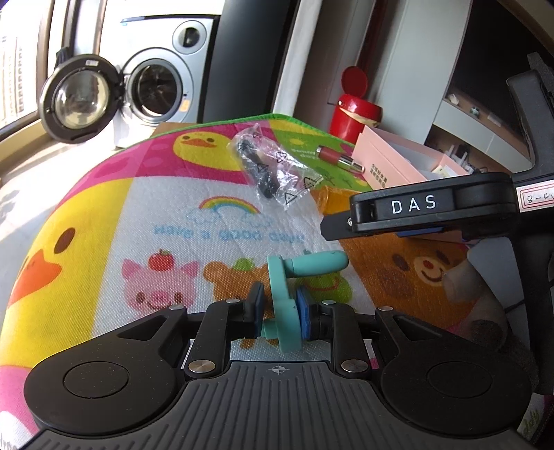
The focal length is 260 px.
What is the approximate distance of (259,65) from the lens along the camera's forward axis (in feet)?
3.466

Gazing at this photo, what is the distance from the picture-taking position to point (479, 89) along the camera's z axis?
49.97 inches

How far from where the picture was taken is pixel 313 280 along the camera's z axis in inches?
7.54

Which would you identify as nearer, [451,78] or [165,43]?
[165,43]

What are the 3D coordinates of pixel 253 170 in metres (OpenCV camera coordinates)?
(-0.027, -0.063, 0.278)

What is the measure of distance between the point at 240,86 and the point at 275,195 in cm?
110.2

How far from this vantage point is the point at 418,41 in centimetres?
115.2

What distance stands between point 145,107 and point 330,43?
44.41 inches

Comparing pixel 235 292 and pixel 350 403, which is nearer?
pixel 350 403

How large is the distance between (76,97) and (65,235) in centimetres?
155.3

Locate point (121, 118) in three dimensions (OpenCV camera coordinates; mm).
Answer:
(-936, -652, 1238)

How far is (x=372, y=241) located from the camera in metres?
0.250

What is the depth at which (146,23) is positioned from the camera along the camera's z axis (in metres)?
0.902

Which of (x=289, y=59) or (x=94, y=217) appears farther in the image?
(x=289, y=59)

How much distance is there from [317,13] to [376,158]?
1021 millimetres

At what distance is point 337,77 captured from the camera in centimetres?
125.6

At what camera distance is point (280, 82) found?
110.3 centimetres
